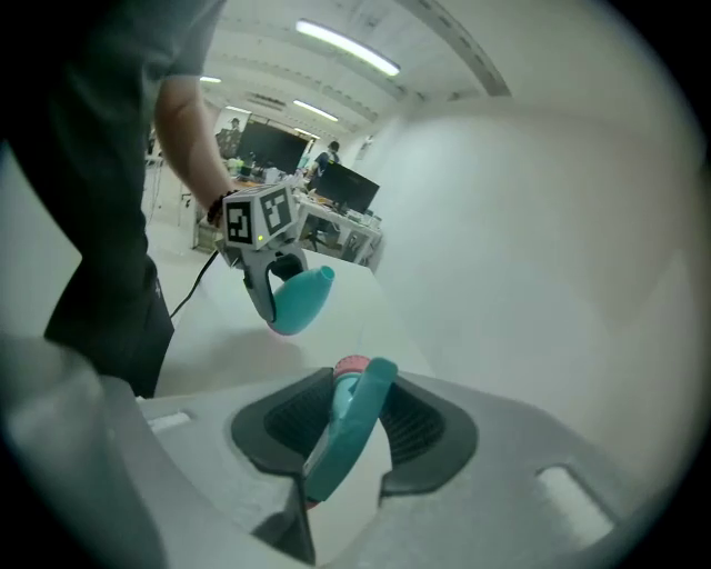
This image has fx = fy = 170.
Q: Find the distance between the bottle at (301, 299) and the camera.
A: It's about 9.2 in away.
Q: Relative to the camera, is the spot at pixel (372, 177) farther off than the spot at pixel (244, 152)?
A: yes
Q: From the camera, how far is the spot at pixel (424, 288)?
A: 51.0 in.
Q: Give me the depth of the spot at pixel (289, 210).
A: Estimated at 8.6 in.
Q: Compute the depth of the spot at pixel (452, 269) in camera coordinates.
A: Its depth is about 43.7 in.
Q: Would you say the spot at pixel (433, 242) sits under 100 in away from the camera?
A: yes
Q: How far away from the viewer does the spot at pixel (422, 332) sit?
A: It's 48.6 in away.
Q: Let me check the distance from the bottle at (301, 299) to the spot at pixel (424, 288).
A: Straight line: 48.4 in.
